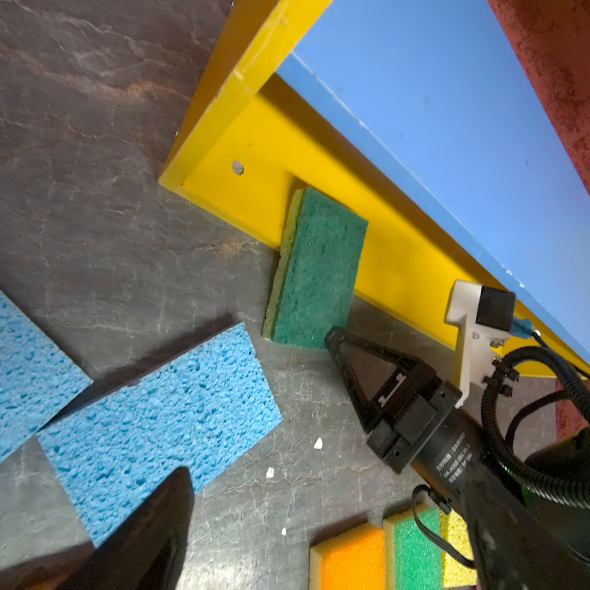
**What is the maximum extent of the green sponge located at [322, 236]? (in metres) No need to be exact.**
That's around 0.12 m.

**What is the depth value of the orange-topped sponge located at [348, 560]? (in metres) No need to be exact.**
Somewhere near 0.26 m.

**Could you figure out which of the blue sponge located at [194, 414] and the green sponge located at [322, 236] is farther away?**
The green sponge is deeper.

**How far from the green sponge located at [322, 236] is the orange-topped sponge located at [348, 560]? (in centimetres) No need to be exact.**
It comes to 24 cm.

